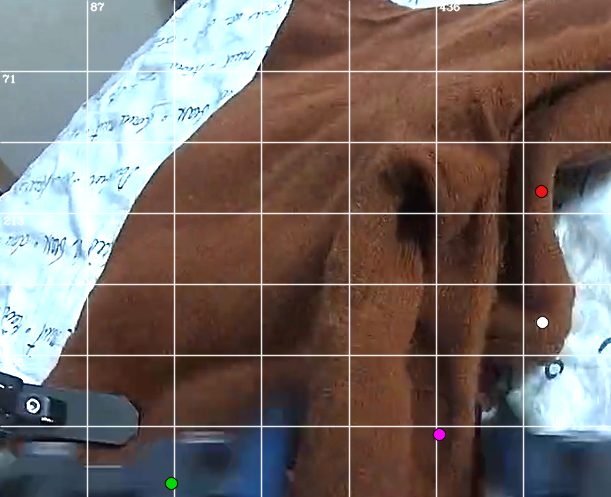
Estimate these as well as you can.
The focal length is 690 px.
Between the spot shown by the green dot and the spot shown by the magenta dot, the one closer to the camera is the spot shown by the green dot.
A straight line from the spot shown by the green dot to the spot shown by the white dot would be 0.098 m long.
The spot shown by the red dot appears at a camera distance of 0.156 m.
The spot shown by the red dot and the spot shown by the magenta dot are 0.064 m apart.
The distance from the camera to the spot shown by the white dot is 0.151 m.
